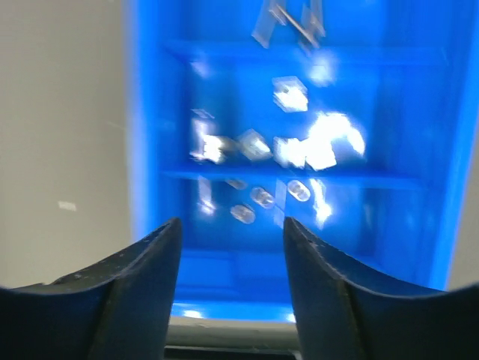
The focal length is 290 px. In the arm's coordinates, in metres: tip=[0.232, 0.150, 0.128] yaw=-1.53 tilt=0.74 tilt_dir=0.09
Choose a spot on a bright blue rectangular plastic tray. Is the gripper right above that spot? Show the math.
Bright blue rectangular plastic tray: at (412, 217)
Where the gripper would land: (239, 187)
Gap right in the picture ≈ 0.131 m
Gap up in the picture ≈ -0.012 m
Picture right, in the arm's axes = (cos(yaw), sin(yaw)) = (cos(-1.53), sin(-1.53)) = (0.041, -0.999)
Picture up, in the arm's axes = (-sin(yaw), cos(yaw)) = (0.999, 0.041)
Move = gap right × picture right + gap up × picture up = 0.131 × (0.041, -0.999) + (-0.012) × (0.999, 0.041) = (-0.007, -0.131) m
Target = tip + move = (0.232, 0.150) + (-0.007, -0.131) = (0.225, 0.019) m
Distance to move = √((-0.007)² + (-0.131)²) = 0.131 m
Lined up (within 0.02 m)? 0.131 ≥ 0.02, so no
